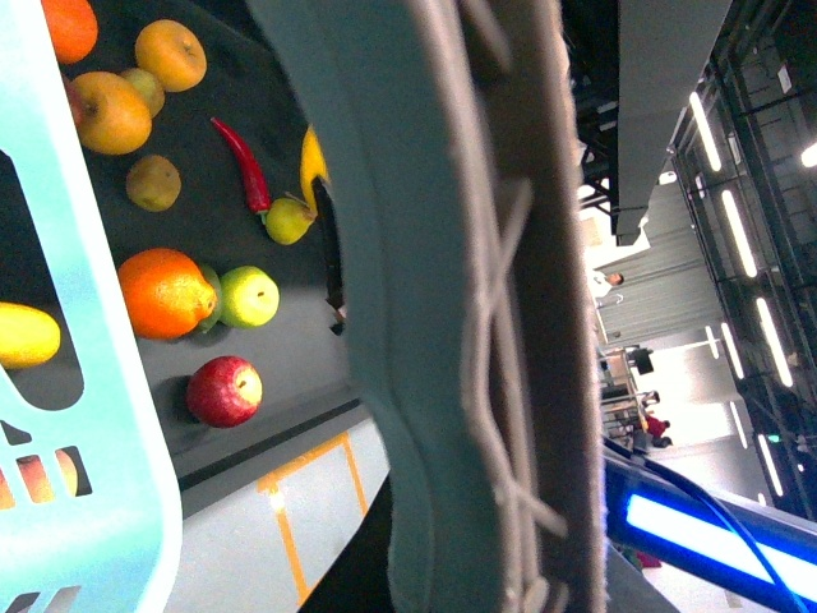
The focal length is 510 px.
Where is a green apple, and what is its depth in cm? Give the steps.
Position in the image: (250, 296)
Endpoints: (249, 327), (250, 266)
Apparent size = √((250 − 249)² + (327 − 266)²) = 61 px
Physical size ≈ 7.5 cm
Distance = focal length × physical size ÷ apparent size = 510 × 7.5 ÷ 61 = 62.7 cm
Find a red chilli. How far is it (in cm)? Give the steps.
Position in the image: (257, 192)
Endpoints: (228, 127), (265, 212)
Apparent size = √((265 − 228)² + (212 − 127)²) = 93 px
Physical size ≈ 13.1 cm
Distance = focal length × physical size ÷ apparent size = 510 × 13.1 ÷ 93 = 71.8 cm
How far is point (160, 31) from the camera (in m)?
0.59
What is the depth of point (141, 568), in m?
0.19
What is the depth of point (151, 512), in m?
0.20
